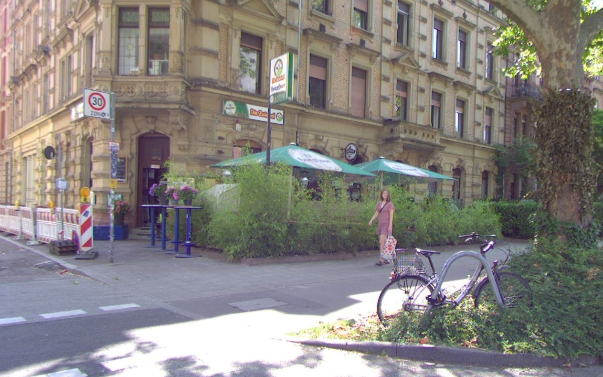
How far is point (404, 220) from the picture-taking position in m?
14.1

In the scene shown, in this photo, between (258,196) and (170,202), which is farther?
(170,202)

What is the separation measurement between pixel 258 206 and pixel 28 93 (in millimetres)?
22703

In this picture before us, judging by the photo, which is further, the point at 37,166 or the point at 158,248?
the point at 37,166

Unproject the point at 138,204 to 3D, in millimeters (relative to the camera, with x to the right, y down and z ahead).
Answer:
(-5709, 562, 16660)

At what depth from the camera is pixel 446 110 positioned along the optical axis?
2581 centimetres

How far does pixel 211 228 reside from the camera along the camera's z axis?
1092 centimetres

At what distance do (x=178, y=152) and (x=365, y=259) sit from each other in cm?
777

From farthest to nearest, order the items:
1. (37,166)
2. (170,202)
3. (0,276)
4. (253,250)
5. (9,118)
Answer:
1. (9,118)
2. (37,166)
3. (170,202)
4. (253,250)
5. (0,276)

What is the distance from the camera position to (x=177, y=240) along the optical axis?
13280 mm

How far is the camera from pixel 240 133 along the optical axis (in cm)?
1722

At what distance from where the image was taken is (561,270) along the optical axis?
583 cm

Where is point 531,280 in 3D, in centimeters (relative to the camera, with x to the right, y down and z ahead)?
(296, 114, 605)

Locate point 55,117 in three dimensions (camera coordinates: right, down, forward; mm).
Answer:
(-11300, -3118, 22014)

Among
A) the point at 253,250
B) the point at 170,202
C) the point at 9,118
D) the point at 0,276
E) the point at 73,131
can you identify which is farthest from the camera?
the point at 9,118

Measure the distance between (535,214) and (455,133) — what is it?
19.7 metres

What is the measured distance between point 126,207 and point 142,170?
5.22ft

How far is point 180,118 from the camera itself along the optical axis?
50.0 ft

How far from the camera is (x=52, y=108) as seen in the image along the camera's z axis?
21654 mm

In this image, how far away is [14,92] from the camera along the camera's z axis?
30.2m

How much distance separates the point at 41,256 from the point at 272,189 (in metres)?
6.10

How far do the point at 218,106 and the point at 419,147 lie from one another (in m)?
11.2
